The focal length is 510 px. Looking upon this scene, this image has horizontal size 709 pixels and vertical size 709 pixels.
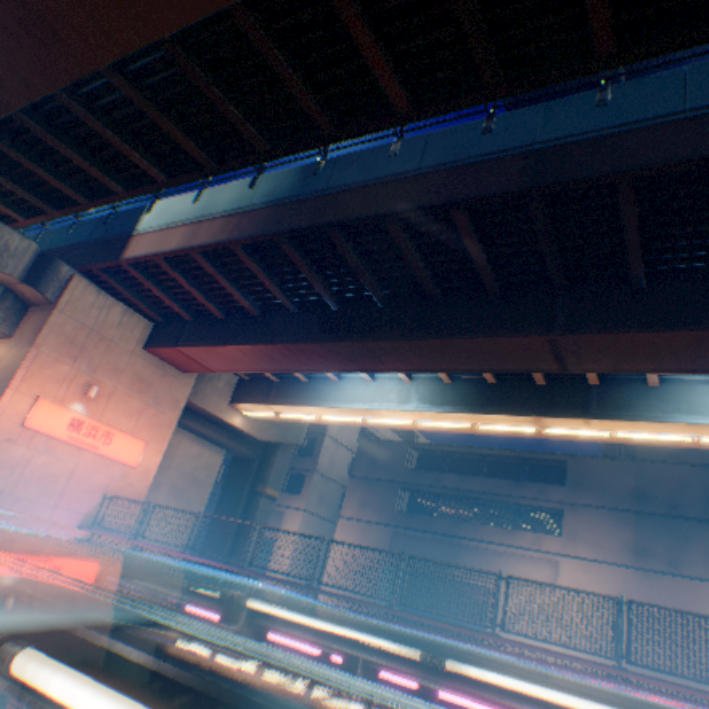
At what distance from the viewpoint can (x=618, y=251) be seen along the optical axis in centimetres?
1148

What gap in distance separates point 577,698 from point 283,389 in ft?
68.4

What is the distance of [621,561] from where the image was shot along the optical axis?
89.6 ft

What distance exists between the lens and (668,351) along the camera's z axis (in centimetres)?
1155

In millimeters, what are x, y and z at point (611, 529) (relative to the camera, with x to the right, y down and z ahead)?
(14706, 9972, 28274)

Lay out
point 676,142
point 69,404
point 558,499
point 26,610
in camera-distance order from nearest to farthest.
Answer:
point 26,610 < point 676,142 < point 69,404 < point 558,499

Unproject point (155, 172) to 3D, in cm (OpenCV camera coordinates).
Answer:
(-492, -455, 1326)

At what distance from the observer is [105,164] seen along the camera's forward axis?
14021mm

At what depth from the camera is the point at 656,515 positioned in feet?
90.0

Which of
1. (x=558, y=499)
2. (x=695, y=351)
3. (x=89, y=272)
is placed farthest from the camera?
(x=558, y=499)

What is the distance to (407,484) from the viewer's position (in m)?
36.3

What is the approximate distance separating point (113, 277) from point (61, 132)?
7.37 meters

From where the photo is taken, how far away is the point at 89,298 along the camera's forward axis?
64.2 feet

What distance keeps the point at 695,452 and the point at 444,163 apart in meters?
25.5

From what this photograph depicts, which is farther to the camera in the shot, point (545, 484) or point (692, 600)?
point (545, 484)

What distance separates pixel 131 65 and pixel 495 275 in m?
9.48

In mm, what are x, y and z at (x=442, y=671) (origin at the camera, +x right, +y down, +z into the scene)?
(803, 2814, 4543)

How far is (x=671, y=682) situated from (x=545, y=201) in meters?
9.52

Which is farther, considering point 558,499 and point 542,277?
point 558,499

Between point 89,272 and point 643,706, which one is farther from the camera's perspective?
point 89,272

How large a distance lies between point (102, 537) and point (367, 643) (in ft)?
53.0

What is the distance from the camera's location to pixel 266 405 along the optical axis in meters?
24.3

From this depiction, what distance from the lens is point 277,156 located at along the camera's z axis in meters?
11.6
